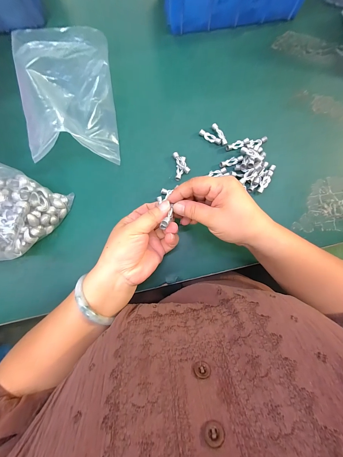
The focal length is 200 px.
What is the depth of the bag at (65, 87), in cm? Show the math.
Edge pixels: (88, 26), (104, 158)
Actual span: about 19.6 cm
Span in the image = sqrt((104 - 88)^2 + (158 - 26)^2) = 133 px
Depth = focal length * actual span / span in the image = 200 * 19.6 / 133 = 29.5 cm
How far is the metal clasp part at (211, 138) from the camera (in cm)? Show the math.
Edge pixels: (199, 131), (220, 143)
Actual span: about 3.9 cm
Span in the image = sqrt((220 - 199)^2 + (143 - 131)^2) = 24 px
Depth = focal length * actual span / span in the image = 200 * 3.9 / 24 = 32.5 cm
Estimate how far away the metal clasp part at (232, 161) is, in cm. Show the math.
Edge pixels: (219, 166), (243, 157)
Actual span: about 4.0 cm
Span in the image = sqrt((243 - 219)^2 + (166 - 157)^2) = 26 px
Depth = focal length * actual span / span in the image = 200 * 4.0 / 26 = 30.8 cm
